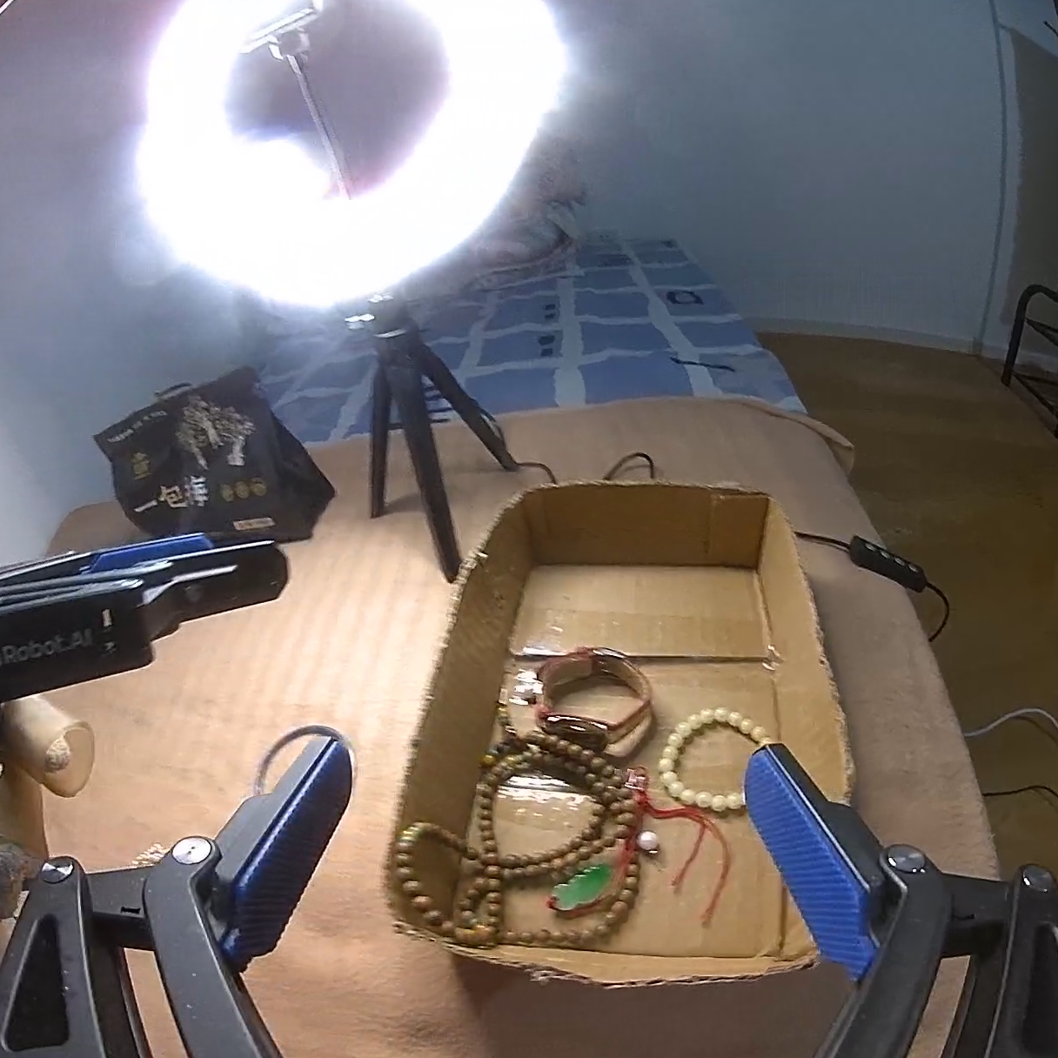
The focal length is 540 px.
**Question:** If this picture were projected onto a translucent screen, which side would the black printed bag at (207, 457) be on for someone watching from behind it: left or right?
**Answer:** right

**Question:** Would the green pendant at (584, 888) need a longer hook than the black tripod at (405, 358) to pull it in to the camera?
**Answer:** no

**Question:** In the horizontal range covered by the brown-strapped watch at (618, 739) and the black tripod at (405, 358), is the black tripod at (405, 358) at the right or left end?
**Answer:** left

